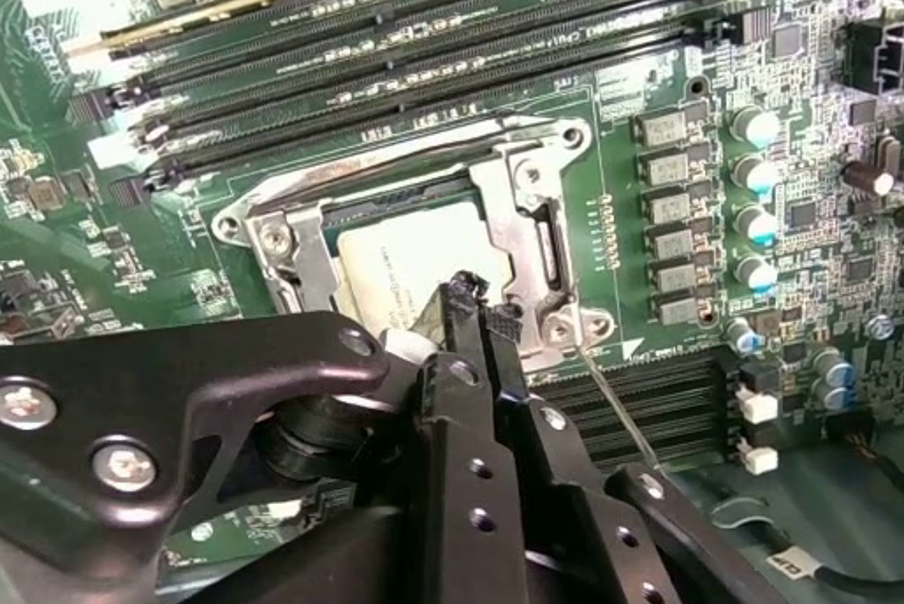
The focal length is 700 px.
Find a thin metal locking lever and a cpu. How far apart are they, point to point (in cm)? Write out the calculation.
Thin metal locking lever: pixel (614, 400), depth ≈ 19.0 cm
Cpu: pixel (408, 259), depth ≈ 18.6 cm
Gap in the image plane ≈ 6.8 cm
Depth gap = 19.0 − 18.6 = 0.4 cm
Straight-line distance = √(gap in the image plane² + depth gap²) = √(6.8² + 0.4²) = 6.8 cm
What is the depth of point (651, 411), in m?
0.220
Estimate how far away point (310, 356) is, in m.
0.108
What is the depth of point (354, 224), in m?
0.184
